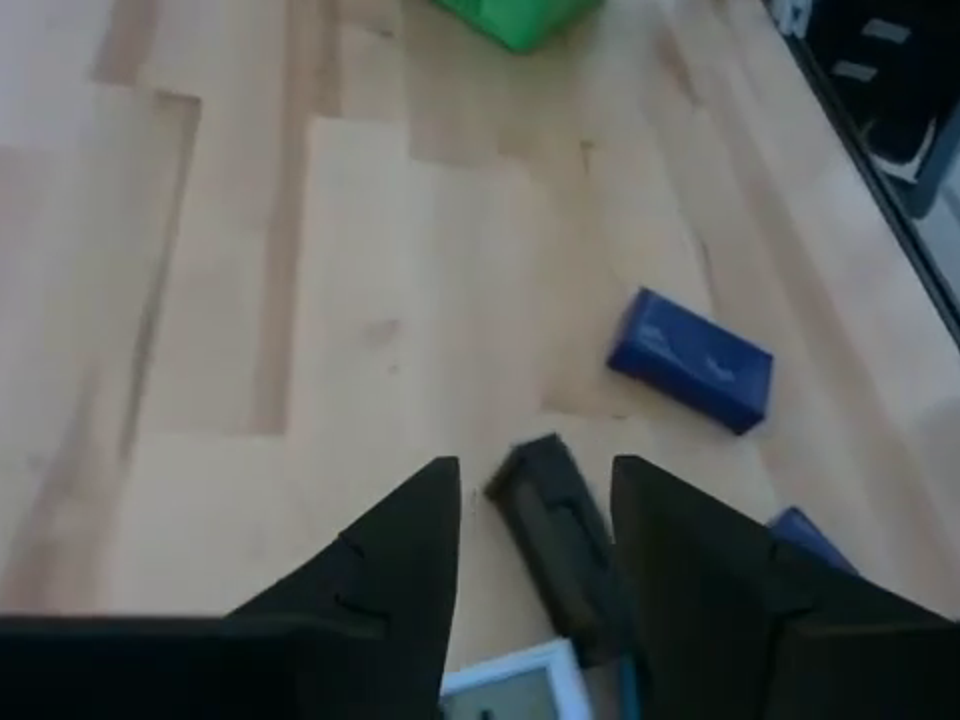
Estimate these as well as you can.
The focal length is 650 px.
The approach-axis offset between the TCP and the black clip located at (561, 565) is 0.058 m.
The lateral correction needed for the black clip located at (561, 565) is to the right.
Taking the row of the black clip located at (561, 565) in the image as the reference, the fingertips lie above it.
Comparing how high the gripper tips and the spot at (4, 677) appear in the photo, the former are higher.
